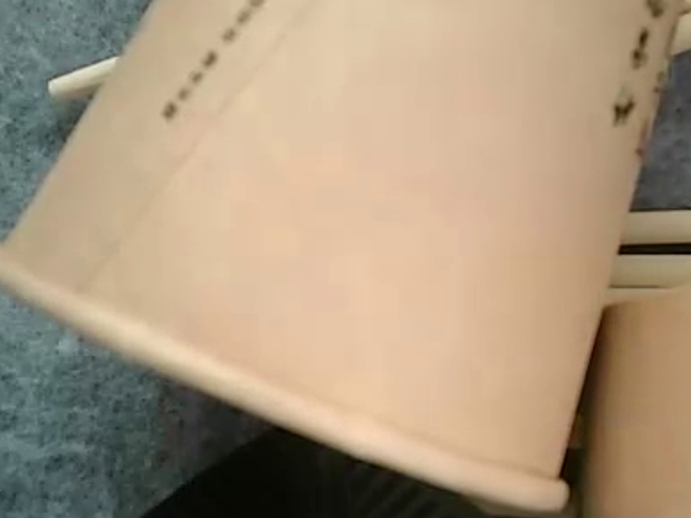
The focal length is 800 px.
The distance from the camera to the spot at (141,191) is 2.9 in.
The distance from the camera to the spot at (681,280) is 5.1 in.
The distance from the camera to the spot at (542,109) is 3.1 in.
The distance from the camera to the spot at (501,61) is 3.0 in.
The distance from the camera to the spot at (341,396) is 2.8 in.
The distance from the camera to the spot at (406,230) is 2.9 in.
